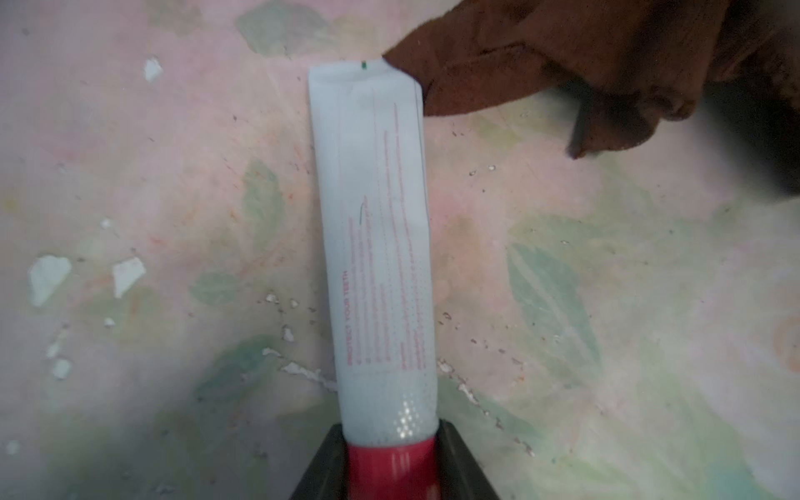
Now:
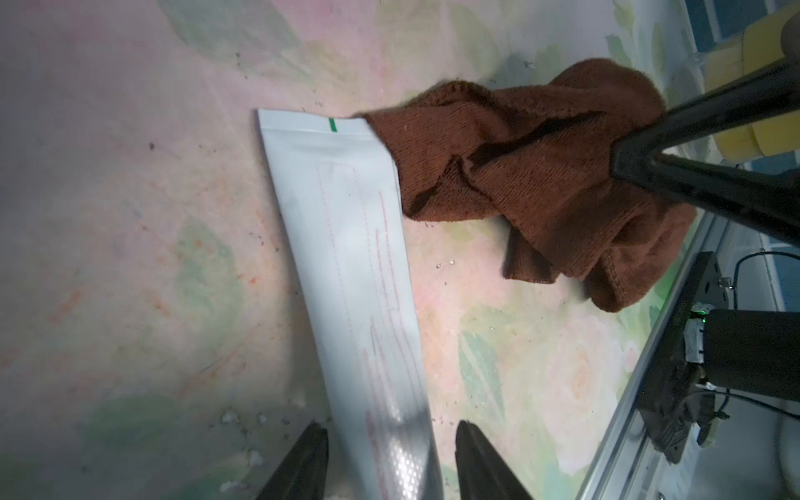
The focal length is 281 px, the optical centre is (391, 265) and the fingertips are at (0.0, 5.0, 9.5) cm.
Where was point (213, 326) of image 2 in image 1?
[263, 229]
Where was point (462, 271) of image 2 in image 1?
[508, 176]
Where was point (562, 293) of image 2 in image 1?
[719, 193]
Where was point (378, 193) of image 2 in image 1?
[393, 103]
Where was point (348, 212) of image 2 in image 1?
[359, 119]
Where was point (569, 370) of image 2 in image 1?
[760, 318]
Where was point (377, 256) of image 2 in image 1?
[384, 153]
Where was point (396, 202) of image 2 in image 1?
[413, 111]
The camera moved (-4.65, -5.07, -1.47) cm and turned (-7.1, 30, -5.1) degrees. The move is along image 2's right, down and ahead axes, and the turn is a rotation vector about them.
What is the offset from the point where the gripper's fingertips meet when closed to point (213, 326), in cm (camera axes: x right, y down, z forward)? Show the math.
Same point in image 1: (263, 229)
Lens distortion: small
Without the rotation = (263, 229) rotated by (7.1, -30, 5.1) degrees = (-5, 132)
Shift in x = -5 - 213 = -218 px
Pixels from centre = -5 - 391 = -396 px
Depth = (focal length * move right - pixels from centre * move ahead) / shift = (281 * (-4.65) - (-396) * (-1.47)) / (-218) = (-1306.65 - 582.12) / (-218) = -1888.77 / (-218) = 8.7 cm
Right of the camera = (x - centre x) * depth / focal length = (213 - 391) * 8.7 / 281 = -5.5 cm
Down from the camera = (y - centre y) * depth / focal length = (326 - 265) * 8.7 / 281 = 1.9 cm
Offset = (right, down, depth) - fingertips = (-5.5, 1.9, 8.7) - (0.0, 5.0, 9.5) = (-5.5, -3.1, -0.8) cm
Is that point where the fingertips would close? no
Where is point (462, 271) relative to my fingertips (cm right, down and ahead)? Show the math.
Same point in image 1: (508, 176)
Lens distortion: small
Without the rotation = (508, 176) rotated by (7.1, -30, 5.1) degrees = (365, 148)
Shift in y = 148 - 271 = -123 px
Pixels from centre = 148 - 265 = -117 px
Depth = (focal length * move down - pixels from centre * move ahead) / shift = (281 * (-5.07) - (-117) * (-1.47)) / (-123) = (-1424.67 - 171.99) / (-123) = -1596.66 / (-123) = 13.0 cm
Right of the camera = (x - centre x) * depth / focal length = (462 - 391) * 13.0 / 281 = 3.3 cm
Down from the camera = (y - centre y) * depth / focal length = (271 - 265) * 13.0 / 281 = 0.3 cm
Offset = (right, down, depth) - fingertips = (3.3, 0.3, 13.0) - (0.0, 5.0, 9.5) = (3.3, -4.7, 3.5) cm
Is that point where the fingertips would close? no
